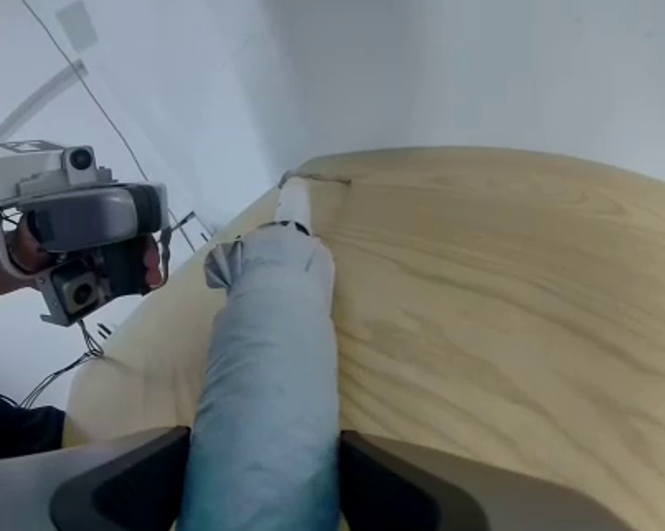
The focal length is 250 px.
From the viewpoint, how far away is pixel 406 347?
0.138 metres

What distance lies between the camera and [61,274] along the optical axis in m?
0.118

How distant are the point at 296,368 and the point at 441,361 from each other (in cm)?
8.0

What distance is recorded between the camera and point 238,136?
0.574 meters

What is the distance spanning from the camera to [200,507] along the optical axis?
0.045m

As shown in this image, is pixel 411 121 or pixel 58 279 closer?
pixel 58 279

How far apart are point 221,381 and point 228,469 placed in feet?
0.112

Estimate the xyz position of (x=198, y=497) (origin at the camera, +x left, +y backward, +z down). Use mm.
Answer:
(37, -48, 70)

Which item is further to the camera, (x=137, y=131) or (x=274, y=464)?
(x=137, y=131)

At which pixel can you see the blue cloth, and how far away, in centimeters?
[263, 370], 8.6 centimeters

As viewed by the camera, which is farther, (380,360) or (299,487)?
(380,360)

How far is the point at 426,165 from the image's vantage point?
0.299 m

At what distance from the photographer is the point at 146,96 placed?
0.663 metres

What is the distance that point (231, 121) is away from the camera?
54.7 cm

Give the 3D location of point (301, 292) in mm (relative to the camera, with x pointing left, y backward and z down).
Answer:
(14, -115, 12)

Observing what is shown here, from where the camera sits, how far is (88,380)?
222mm

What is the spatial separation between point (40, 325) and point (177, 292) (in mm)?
1158

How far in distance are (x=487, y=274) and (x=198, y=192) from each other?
3.550ft
